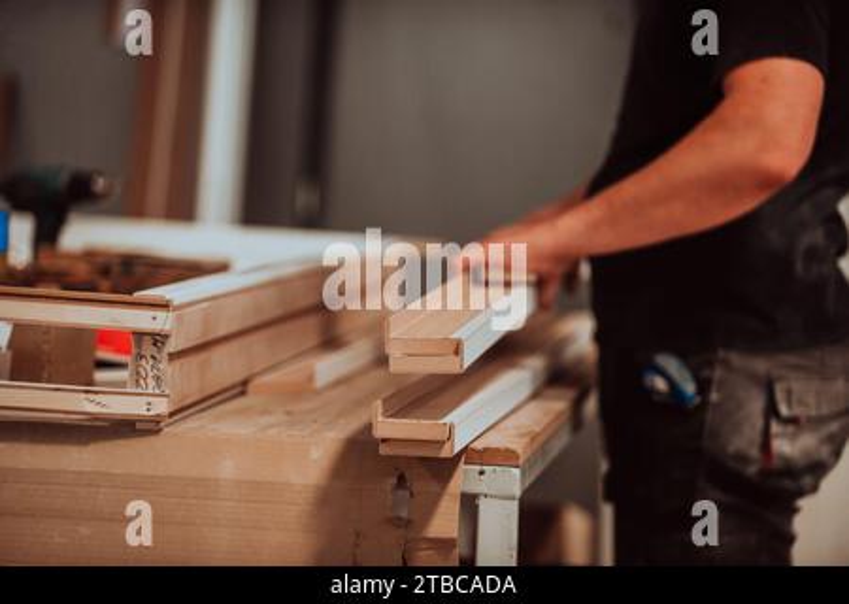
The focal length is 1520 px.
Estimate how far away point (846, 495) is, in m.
2.178
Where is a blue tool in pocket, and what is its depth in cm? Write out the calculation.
Location: (670, 382)
Opposite edges: (648, 363), (697, 404)
Span in pixels = sqrt((697 - 648)^2 + (404 - 363)^2) = 64 px
Physical span ≈ 8.0 cm
Distance = focal length * physical span / span in pixels = 1520 * 8.0 / 64 = 190.0 cm
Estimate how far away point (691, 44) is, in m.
1.900
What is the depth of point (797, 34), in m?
1.757
